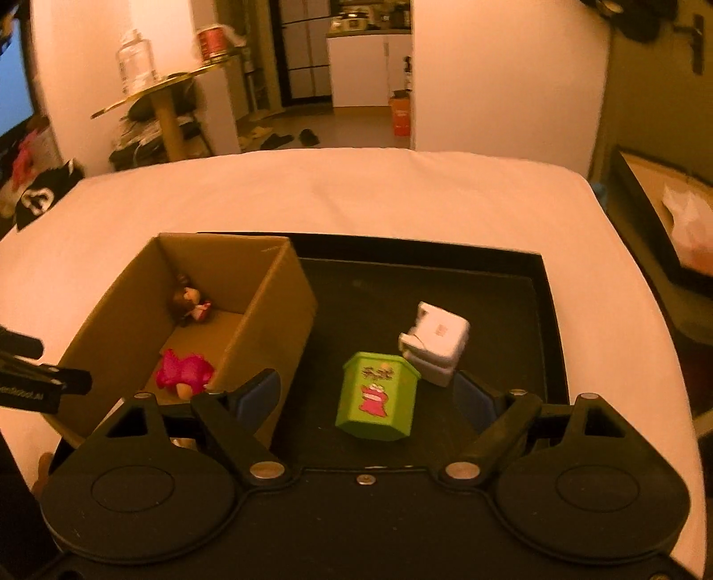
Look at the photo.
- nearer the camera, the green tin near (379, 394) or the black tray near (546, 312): The green tin.
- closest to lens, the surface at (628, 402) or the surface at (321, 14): The surface at (628, 402).
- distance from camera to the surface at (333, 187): 51 centimeters.
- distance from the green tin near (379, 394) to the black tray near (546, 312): 17 centimeters.
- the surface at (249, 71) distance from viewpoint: 241 centimeters.
